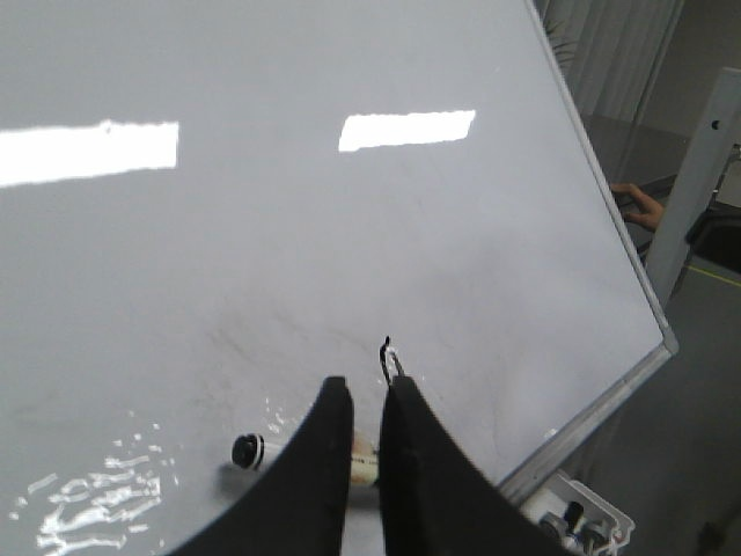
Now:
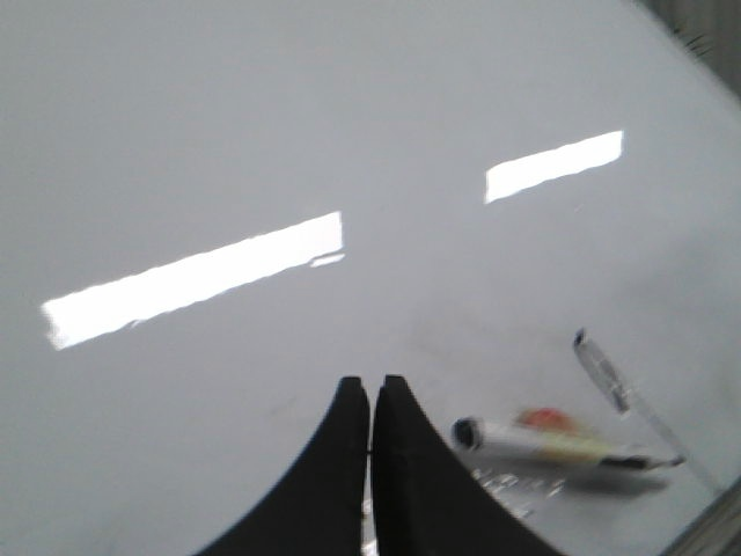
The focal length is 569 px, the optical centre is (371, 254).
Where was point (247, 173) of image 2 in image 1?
[53, 92]
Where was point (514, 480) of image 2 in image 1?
hidden
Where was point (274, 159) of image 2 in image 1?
[94, 83]
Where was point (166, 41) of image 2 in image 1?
out of view
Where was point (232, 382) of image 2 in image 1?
out of view
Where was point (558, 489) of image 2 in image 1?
hidden
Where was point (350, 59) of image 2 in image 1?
out of view
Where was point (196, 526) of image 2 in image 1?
out of view
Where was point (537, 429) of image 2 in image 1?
hidden
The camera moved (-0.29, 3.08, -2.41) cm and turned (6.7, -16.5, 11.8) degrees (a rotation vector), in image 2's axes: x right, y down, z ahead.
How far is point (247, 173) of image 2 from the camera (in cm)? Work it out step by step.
Match in image 1: (53, 92)
Lens distortion: small
Corrected for the turn = (53, 92) rotated by (-6.7, 16.5, -11.8) degrees = (230, 219)
Shift in y = 219 - 173 = 46 px
Pixels from centre = 219 - 254 = -35 px
Depth = (focal length * move down - pixels from centre * move ahead) / shift = (569 * 3.08 - (-35) * (-2.41)) / 46 = (1752.52 - 84.35) / 46 = 1668.17 / 46 = 36.3 cm
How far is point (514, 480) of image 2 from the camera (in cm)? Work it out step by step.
Match in image 1: hidden, so can't triangulate
Depth: about 31.6 cm
